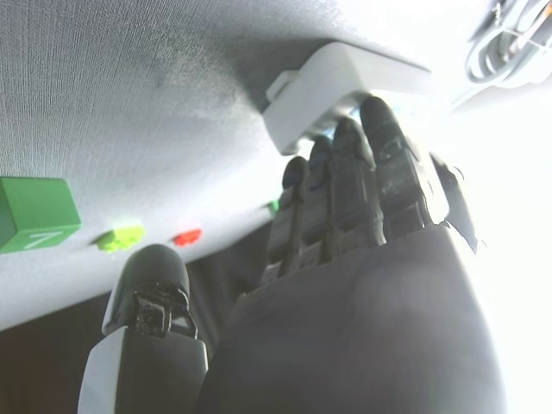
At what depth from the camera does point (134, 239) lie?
0.940ft

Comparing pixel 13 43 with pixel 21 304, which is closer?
pixel 13 43

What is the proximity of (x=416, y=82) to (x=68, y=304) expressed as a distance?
0.654 metres

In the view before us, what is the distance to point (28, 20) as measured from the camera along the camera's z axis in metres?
0.076

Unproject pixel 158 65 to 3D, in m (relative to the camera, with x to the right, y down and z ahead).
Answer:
(-0.056, -0.062, 0.115)

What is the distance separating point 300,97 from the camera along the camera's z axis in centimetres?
16.3

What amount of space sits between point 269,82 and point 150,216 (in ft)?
0.623

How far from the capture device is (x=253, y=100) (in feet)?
0.576

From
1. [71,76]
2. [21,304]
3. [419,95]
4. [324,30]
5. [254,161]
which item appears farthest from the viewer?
[21,304]

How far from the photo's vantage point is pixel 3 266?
0.222 m

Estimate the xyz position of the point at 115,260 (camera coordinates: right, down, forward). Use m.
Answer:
(-0.237, 0.061, 0.374)

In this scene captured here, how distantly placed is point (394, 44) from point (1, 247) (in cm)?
25.1

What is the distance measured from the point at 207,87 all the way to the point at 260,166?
16.1cm

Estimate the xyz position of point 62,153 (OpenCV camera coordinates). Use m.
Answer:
(-0.112, -0.030, 0.135)

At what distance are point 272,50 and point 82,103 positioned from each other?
8.9 centimetres

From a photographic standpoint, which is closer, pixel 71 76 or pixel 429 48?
pixel 71 76

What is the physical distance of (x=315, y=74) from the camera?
157 mm

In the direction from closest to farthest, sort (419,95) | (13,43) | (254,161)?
(13,43) → (419,95) → (254,161)

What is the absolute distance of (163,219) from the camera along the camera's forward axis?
310 mm

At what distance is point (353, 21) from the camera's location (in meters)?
0.149

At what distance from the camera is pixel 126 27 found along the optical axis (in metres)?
0.093

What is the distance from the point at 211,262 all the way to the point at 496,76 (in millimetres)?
760
